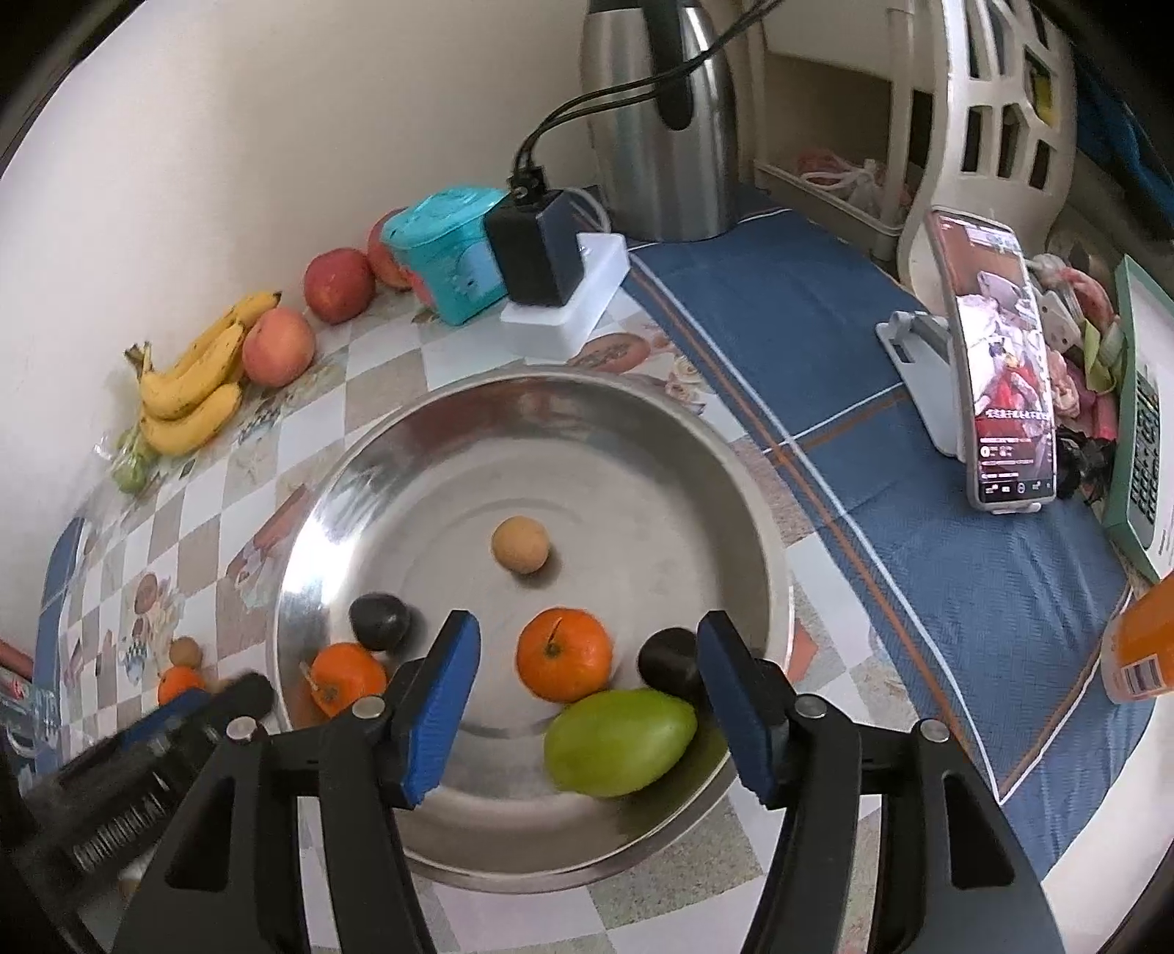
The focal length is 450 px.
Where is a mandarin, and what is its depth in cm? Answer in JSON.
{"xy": [563, 655], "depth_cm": 15.3}
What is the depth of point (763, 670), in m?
0.09
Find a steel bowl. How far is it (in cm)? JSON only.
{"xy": [470, 412], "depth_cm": 23.2}
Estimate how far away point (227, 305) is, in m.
0.35
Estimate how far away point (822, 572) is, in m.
0.18
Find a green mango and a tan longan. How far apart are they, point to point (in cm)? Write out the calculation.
Green mango: at (621, 742), depth ≈ 13.1 cm
Tan longan: at (519, 544), depth ≈ 18.9 cm
Offset in the image plane ≈ 7.2 cm
Depth offset = 18.9 - 13.1 = 5.8 cm
Distance = sqrt(offset in the image plane^2 + depth offset^2) = sqrt(7.2^2 + 5.8^2) = 9.2 cm
